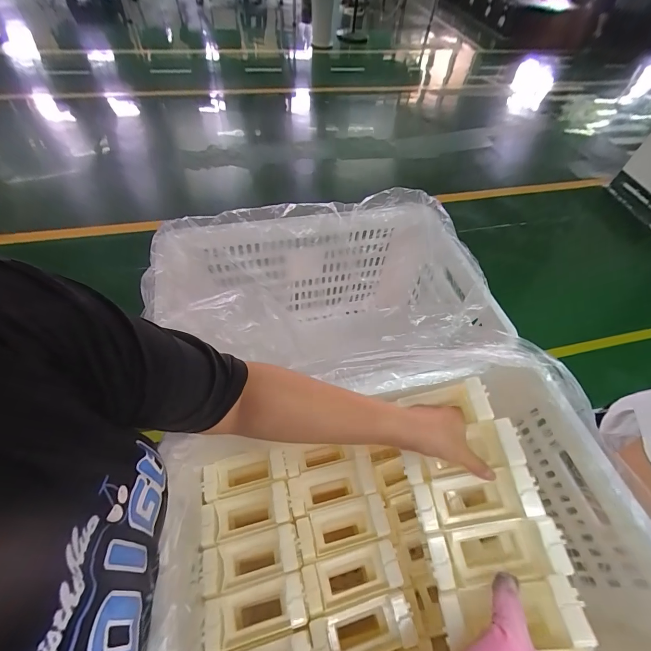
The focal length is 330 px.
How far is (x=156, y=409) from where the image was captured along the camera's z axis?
10.21 inches

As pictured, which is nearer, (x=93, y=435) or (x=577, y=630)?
(x=93, y=435)

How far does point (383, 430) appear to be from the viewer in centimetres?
35.4

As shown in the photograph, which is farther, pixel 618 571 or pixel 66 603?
pixel 618 571

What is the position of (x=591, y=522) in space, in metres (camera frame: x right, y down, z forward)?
(0.352, 0.261, 0.442)

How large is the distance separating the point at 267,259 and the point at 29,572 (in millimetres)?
590

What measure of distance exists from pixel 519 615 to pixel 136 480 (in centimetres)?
34.8

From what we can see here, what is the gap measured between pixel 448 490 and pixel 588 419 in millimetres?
210

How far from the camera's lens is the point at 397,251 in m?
0.79

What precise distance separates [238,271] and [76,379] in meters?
0.50

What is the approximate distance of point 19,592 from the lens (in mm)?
171

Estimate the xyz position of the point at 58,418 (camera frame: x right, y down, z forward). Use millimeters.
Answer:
(-159, 55, 199)

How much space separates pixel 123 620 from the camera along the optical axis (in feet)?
0.73

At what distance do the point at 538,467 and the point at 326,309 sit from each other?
1.849ft

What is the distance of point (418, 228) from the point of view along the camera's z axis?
0.70 meters

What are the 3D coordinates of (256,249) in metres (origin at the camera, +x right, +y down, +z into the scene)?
(-0.142, -0.157, 0.687)

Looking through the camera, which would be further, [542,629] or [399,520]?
[399,520]

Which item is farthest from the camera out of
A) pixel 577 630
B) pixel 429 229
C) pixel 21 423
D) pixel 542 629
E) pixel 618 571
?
pixel 429 229

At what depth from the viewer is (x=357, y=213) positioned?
0.67 meters

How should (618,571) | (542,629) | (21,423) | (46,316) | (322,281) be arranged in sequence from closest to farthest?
(21,423)
(46,316)
(542,629)
(618,571)
(322,281)

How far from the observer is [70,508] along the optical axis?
20.2 cm

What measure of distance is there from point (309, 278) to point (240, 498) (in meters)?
0.48

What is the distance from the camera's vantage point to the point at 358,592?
0.43m
